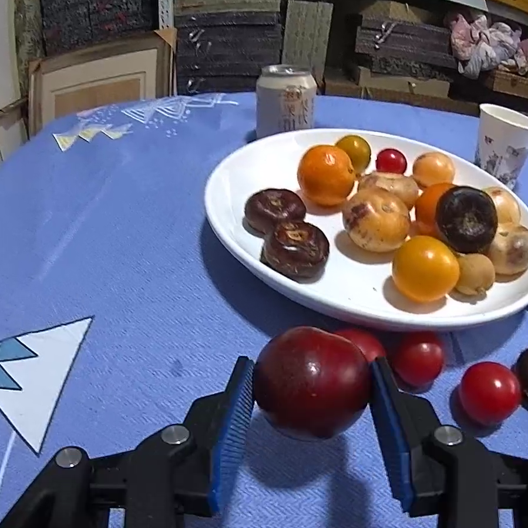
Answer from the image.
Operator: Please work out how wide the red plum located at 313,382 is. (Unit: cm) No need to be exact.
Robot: Around 4cm.
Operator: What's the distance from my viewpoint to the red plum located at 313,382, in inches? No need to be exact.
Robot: Around 4in.
